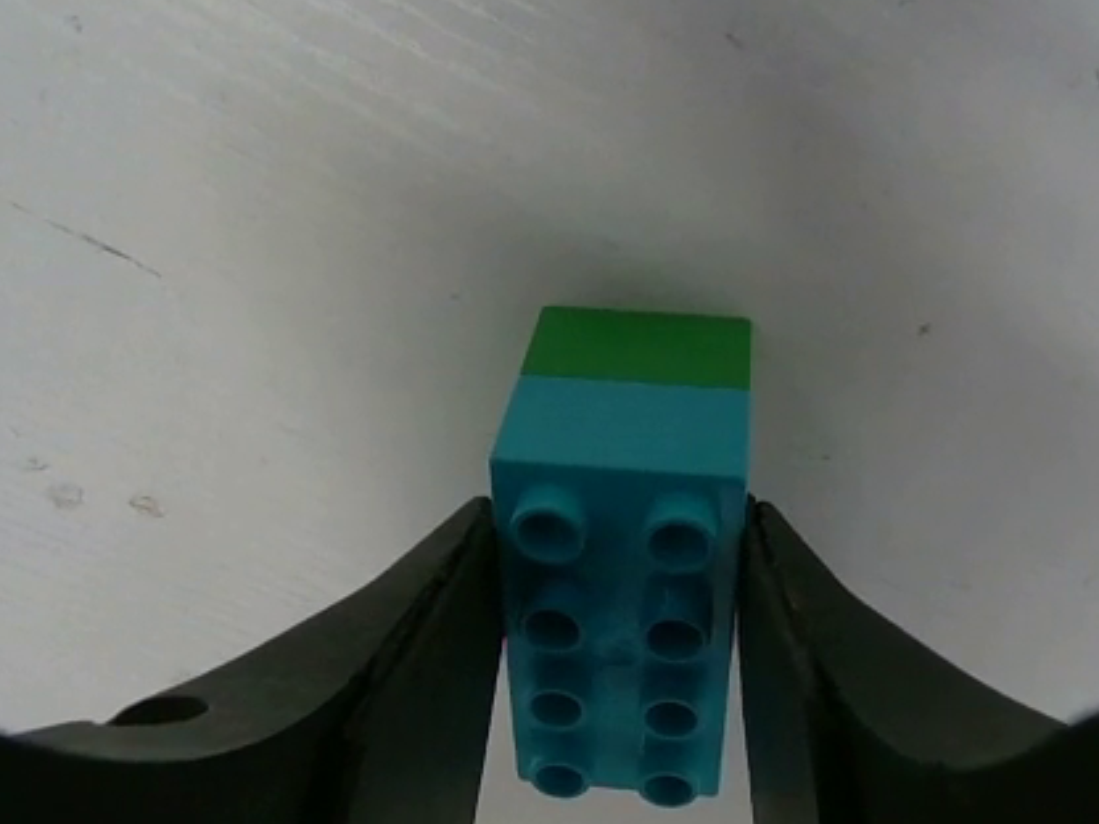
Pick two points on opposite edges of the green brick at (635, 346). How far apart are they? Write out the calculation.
True span ≈ 3.0 cm
Endpoints: (533, 339), (750, 354)
Span in pixels = √((750 - 533)² + (354 - 339)²) = 218 px
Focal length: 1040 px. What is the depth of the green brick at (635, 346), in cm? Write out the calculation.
Distance from the camera = focal length × true span / span in pixels = 1040 × 3.0 / 218 = 14.3 cm
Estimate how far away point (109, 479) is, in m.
0.184
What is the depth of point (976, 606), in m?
0.184
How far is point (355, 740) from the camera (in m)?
0.075
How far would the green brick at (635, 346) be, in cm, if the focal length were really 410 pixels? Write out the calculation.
Distance from the camera = focal length × true span / span in pixels = 410 × 3.0 / 218 = 5.6 cm
